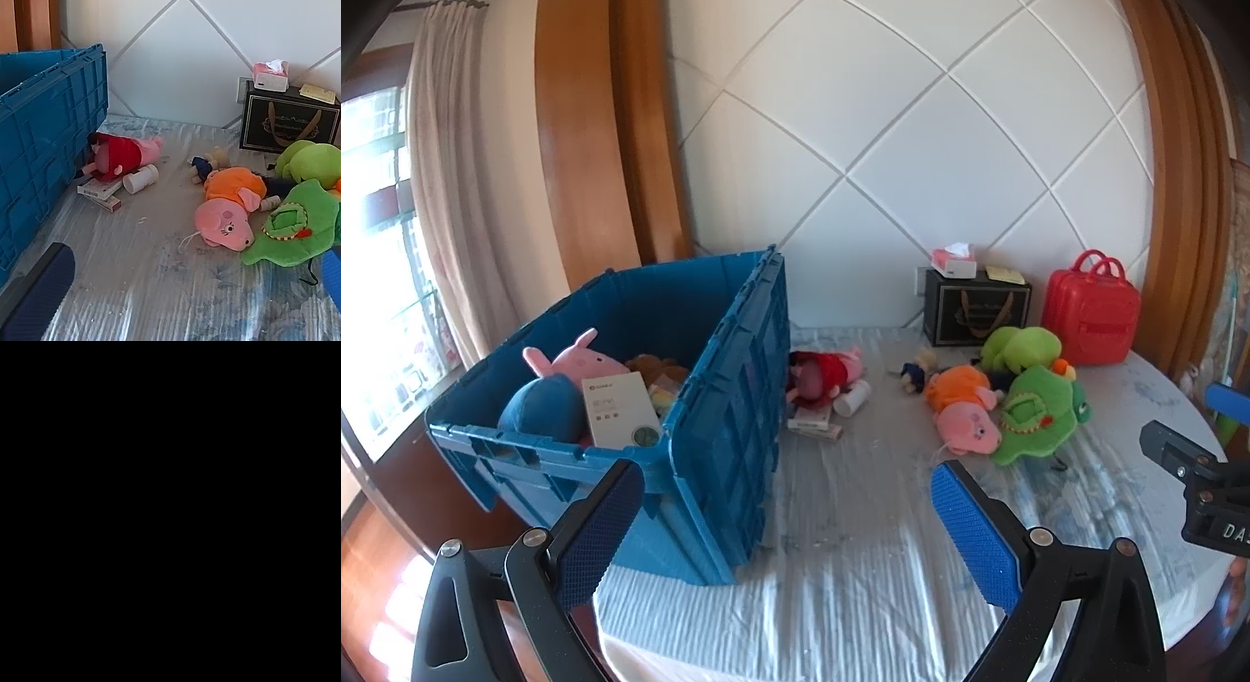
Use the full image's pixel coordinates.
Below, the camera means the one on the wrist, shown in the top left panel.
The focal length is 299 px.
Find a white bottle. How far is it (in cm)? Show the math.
Location: (141, 179)
Endpoints: (124, 188), (157, 170)
Span in pixels = sqrt((157 - 124)^2 + (188 - 170)^2) = 38 px
True span: about 9.0 cm
Depth = focal length * true span / span in pixels = 299 * 9.0 / 38 = 70.8 cm
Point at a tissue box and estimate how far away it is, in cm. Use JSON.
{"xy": [272, 78], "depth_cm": 79.1}
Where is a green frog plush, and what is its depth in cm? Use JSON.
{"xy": [313, 162], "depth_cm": 63.8}
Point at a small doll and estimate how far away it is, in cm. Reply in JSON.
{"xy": [206, 165], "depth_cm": 72.9}
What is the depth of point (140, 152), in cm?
71.1
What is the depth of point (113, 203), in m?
0.617
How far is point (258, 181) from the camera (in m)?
0.642
